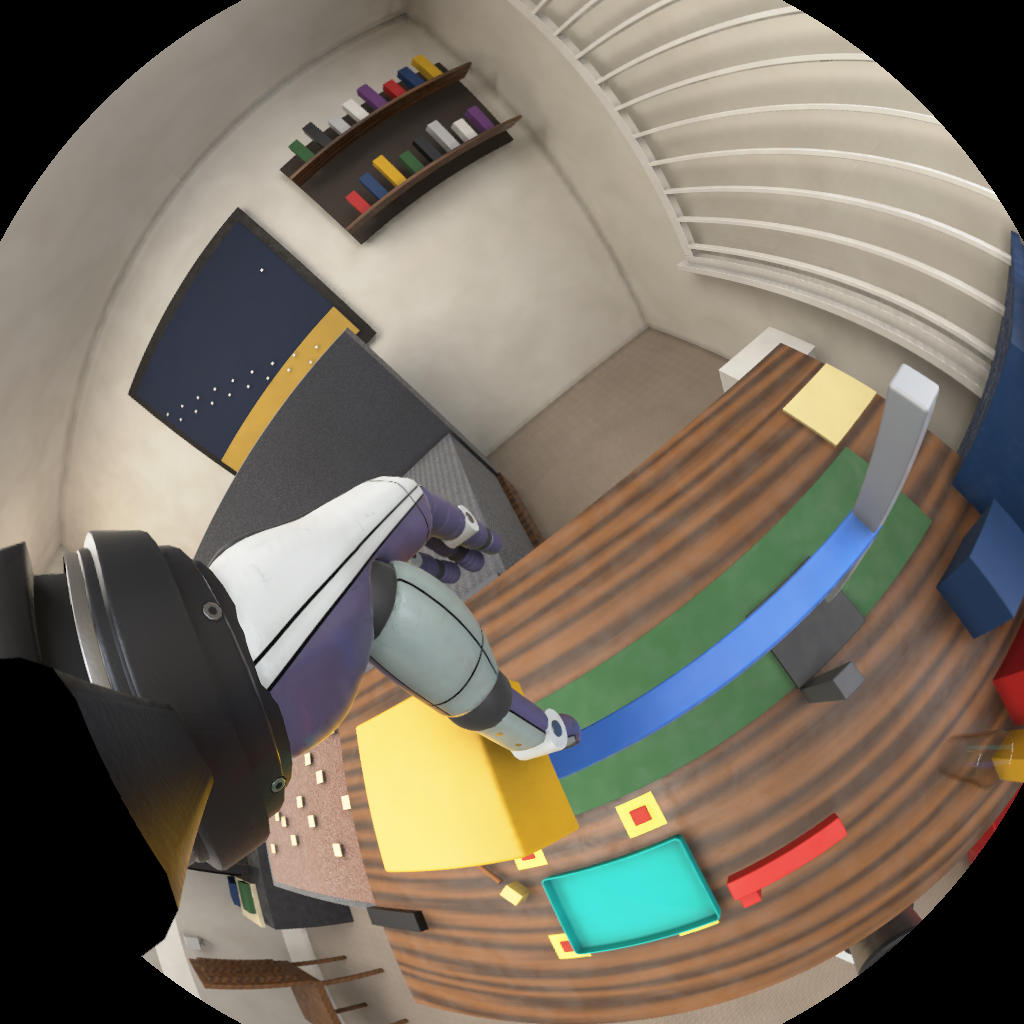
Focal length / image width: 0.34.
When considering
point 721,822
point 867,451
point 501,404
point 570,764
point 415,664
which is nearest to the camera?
point 415,664

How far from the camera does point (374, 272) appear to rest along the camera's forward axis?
1404 mm

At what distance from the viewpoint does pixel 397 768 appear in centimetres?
13.3

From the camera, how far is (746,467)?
499 mm

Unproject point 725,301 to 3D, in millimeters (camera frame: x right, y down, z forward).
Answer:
(1000, -986, 1211)

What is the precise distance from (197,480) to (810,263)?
3.309 metres

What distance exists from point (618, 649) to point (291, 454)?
159.9 cm

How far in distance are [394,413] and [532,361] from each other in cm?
98.0

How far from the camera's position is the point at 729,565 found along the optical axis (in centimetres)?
44.8

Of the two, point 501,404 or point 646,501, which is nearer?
point 646,501

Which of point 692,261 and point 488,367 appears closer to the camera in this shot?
point 692,261

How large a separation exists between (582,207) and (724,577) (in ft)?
6.950

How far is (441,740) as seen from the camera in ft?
0.426

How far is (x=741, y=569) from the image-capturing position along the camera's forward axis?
0.424 metres

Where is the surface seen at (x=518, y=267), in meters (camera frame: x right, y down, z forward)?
(0.036, -1.366, 1.620)

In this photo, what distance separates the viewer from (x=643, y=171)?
2.926 feet

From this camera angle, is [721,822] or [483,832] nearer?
[483,832]

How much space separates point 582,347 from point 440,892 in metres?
2.531

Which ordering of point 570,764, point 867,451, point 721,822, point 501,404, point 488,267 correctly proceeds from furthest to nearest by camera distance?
point 501,404
point 488,267
point 867,451
point 721,822
point 570,764

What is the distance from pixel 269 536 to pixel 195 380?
2230mm

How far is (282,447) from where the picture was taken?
1376mm

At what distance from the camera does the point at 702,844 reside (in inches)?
10.00

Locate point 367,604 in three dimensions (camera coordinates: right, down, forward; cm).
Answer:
(-3.1, 2.0, 6.8)
